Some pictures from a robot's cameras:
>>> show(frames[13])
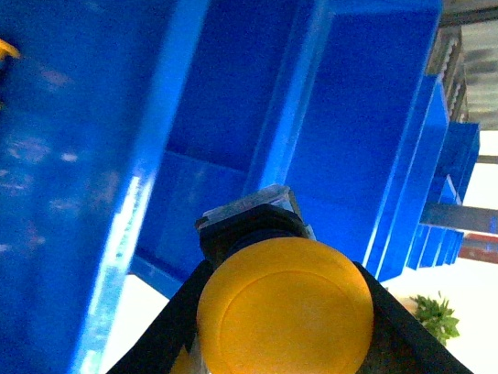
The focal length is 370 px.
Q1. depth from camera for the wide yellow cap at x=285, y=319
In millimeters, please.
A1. Somewhere near 73 millimetres.

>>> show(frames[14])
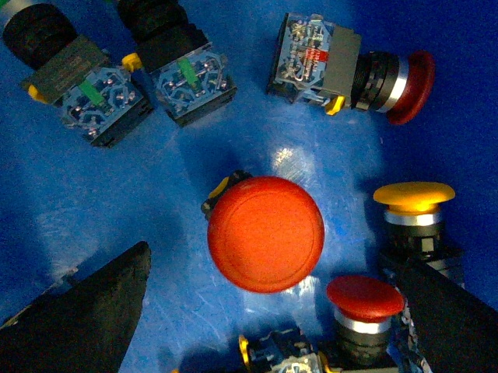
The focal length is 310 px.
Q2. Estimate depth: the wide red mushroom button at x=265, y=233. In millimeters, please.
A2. It's 98 millimetres away.

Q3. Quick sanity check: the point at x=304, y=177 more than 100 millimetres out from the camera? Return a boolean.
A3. True

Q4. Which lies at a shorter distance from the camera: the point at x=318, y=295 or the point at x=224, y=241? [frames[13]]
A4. Looks like the point at x=318, y=295.

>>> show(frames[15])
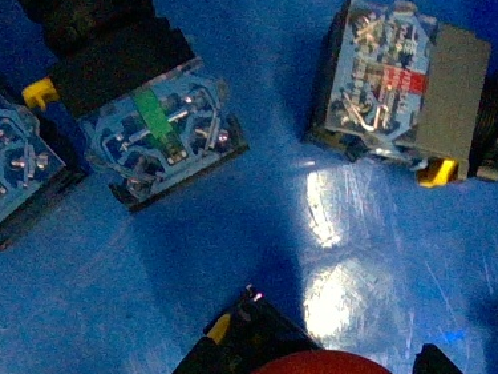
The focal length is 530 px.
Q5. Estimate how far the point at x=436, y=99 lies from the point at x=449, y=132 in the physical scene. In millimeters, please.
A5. They're about 9 millimetres apart.

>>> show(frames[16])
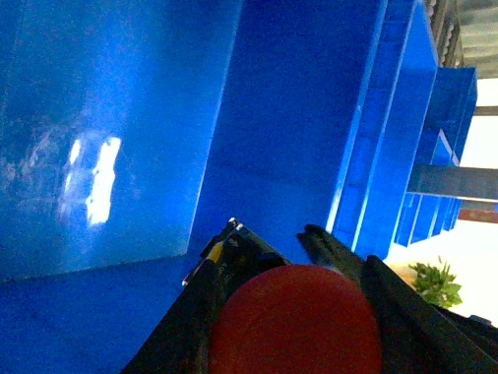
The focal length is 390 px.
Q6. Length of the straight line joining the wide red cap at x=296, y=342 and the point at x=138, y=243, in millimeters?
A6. roughly 345 millimetres

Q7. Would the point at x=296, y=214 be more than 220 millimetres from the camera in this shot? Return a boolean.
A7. True

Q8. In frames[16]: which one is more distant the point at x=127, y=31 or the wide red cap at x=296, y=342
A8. The farther one is the point at x=127, y=31.

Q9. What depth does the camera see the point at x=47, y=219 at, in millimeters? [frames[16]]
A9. It's roughly 310 millimetres from the lens.

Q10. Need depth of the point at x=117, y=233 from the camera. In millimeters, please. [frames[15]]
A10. About 152 millimetres.

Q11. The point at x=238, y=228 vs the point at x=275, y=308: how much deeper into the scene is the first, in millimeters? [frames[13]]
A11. The point at x=238, y=228 sits 22 millimetres further back.

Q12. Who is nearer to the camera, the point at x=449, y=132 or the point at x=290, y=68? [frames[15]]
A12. That's the point at x=449, y=132.

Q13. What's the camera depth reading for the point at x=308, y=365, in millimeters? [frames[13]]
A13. About 74 millimetres from the camera.

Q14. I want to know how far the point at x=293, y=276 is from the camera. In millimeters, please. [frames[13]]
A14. It's about 72 millimetres away.

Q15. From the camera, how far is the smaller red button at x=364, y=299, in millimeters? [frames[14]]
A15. The depth is 152 millimetres.

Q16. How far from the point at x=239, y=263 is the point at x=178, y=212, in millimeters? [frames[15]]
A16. Roughly 23 millimetres in a straight line.

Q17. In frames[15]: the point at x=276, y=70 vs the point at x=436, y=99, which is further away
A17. The point at x=276, y=70 is farther.

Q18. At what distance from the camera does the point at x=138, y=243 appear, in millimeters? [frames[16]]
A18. Roughly 399 millimetres.

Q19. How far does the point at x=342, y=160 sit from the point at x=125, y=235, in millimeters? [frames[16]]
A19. Roughly 232 millimetres.

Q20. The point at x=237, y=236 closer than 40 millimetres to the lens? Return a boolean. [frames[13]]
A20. False

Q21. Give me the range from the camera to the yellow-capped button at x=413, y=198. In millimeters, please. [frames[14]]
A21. Somewhere near 152 millimetres.

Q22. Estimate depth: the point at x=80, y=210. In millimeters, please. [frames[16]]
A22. Depth: 336 millimetres.

